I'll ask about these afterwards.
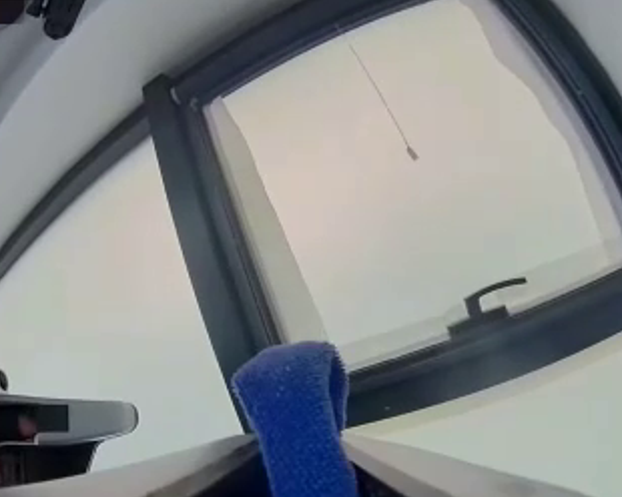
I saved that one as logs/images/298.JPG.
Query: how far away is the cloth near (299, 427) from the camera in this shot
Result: 7.3cm
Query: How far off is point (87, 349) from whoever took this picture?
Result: 82.8cm
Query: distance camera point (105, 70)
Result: 61.8cm
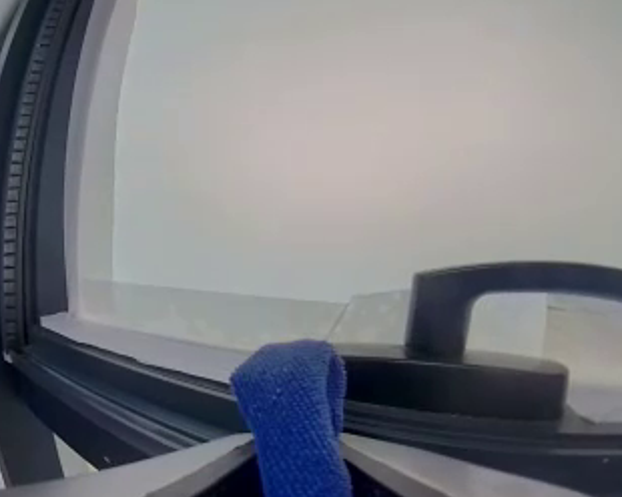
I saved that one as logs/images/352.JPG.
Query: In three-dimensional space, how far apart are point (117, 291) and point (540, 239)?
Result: 33.8cm
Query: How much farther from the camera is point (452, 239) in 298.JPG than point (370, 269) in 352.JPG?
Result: 41.0cm
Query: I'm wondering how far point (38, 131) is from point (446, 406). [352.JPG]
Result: 45.1cm
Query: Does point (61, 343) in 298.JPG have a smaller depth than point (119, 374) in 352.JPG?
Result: nope
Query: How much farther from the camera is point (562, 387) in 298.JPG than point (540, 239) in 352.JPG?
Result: 33.5cm
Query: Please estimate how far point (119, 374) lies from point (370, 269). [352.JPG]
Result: 17.4cm
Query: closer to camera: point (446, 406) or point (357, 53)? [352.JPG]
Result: point (446, 406)
